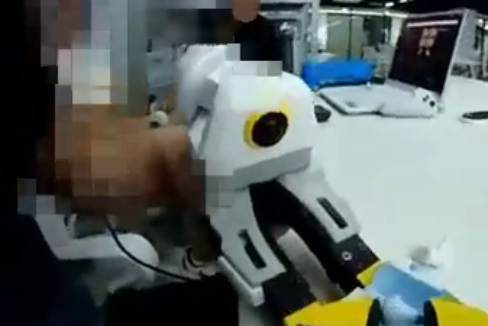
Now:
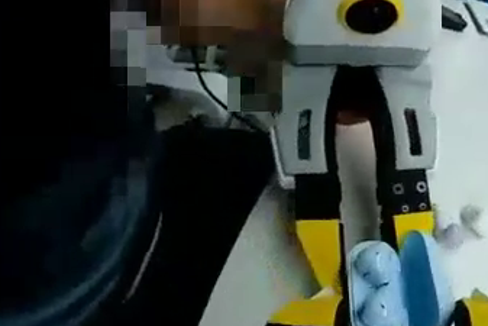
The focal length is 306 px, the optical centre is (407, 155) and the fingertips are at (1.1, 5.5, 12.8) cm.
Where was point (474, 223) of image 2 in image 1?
[427, 259]
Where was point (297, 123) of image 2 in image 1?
[241, 243]
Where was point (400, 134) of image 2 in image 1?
[323, 218]
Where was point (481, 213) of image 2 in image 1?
[429, 249]
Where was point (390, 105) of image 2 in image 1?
[303, 201]
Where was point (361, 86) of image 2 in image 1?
[273, 197]
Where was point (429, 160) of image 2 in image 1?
[356, 227]
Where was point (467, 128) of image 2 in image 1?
[374, 195]
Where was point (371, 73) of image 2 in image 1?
[276, 183]
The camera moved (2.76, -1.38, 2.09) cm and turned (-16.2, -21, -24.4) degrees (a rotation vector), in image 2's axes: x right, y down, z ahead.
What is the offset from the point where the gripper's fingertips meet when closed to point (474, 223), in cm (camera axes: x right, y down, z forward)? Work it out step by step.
Same point in image 1: (427, 259)
Lens distortion: too large to triangulate
Estimated depth: about 19.4 cm
Right of the camera: about 4.4 cm
Down from the camera: about 4.5 cm
From the fingertips = (right, down, depth) - fingertips = (4.4, 4.5, 19.4) - (1.1, 5.5, 12.8) = (3.3, -1.0, 6.6) cm
Between the fingers? no
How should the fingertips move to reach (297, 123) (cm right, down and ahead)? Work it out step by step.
Same point in image 1: (241, 243)
Lens distortion: too large to triangulate
Estimated depth: about 14.3 cm
Right of the camera: about -5.4 cm
Down from the camera: about -1.5 cm
From the fingertips = (right, down, depth) - fingertips = (-5.4, -1.5, 14.3) - (1.1, 5.5, 12.8) = (-6.5, -7.0, 1.5) cm
Between the fingers? no
